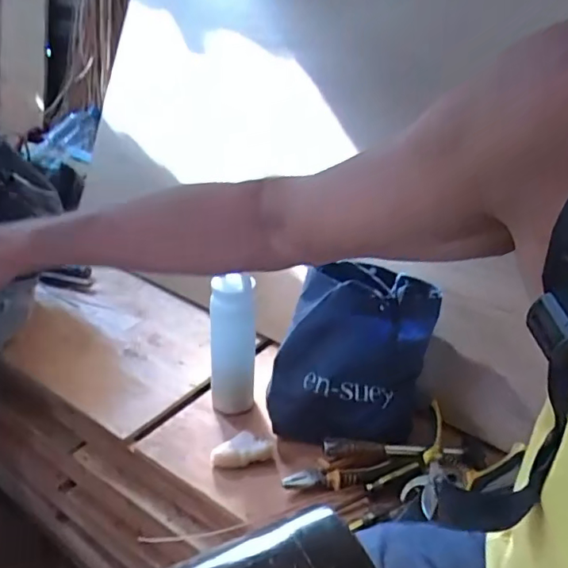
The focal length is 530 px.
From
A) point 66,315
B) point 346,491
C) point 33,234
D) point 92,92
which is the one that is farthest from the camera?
point 92,92

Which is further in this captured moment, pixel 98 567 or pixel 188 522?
pixel 98 567

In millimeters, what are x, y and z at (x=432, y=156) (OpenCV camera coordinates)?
(90, -77, 318)

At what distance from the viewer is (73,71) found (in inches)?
55.64

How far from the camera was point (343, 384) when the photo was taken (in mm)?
724

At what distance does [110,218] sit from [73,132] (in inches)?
41.73

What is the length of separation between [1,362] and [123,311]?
0.229 m

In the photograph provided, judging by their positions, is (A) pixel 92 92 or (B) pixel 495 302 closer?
(B) pixel 495 302

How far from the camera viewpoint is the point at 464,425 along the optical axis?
0.788 m

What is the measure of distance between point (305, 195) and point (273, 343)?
594 mm

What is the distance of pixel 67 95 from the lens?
1481 mm

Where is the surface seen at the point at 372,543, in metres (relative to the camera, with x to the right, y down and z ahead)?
(0.086, 0.251, 0.511)

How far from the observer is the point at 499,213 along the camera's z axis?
28.9cm

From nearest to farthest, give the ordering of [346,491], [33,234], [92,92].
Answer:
[33,234]
[346,491]
[92,92]

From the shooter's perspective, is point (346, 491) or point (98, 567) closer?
point (346, 491)

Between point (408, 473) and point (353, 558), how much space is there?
27.6 cm

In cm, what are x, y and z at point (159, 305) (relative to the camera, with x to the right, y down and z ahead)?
(-24.4, 4.3, 103.7)

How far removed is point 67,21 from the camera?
5.298 ft

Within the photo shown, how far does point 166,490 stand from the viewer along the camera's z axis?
736 mm

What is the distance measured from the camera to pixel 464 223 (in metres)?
0.313

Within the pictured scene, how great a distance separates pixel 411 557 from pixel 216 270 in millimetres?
321

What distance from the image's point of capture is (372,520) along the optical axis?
25.27 inches

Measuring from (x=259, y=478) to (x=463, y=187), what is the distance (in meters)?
0.530
